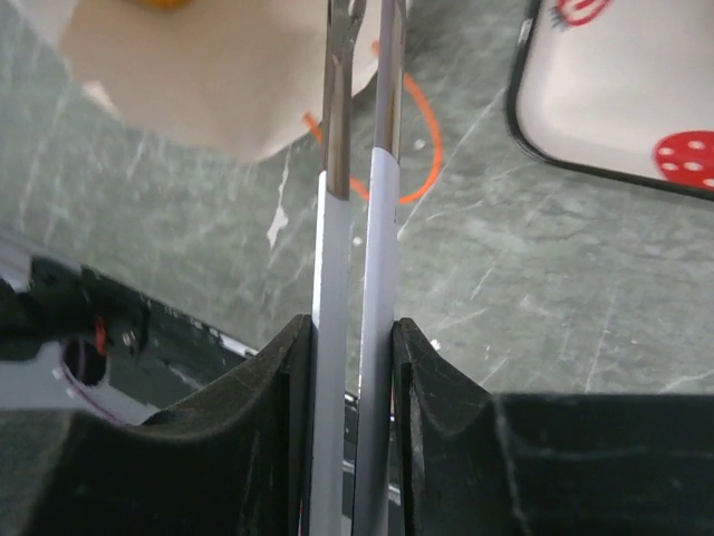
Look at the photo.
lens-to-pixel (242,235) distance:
465 mm
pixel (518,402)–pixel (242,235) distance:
450 mm
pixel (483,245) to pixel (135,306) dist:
384 mm
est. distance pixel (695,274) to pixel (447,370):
287 mm
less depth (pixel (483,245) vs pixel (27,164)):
pixel (483,245)
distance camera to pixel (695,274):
301 mm
